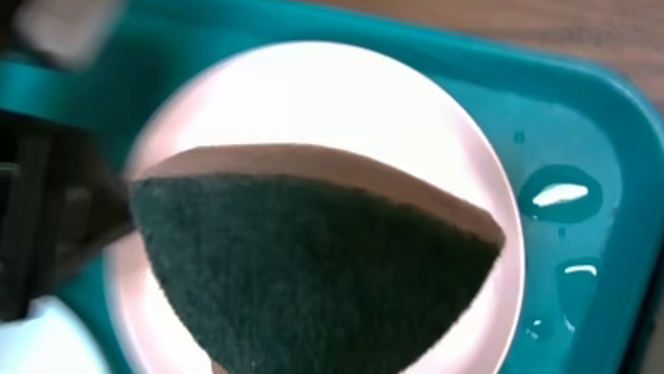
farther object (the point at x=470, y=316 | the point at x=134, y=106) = the point at x=134, y=106
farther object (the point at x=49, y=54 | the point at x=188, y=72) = the point at x=188, y=72
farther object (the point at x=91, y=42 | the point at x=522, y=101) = the point at x=522, y=101
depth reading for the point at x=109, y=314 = 289 millimetres
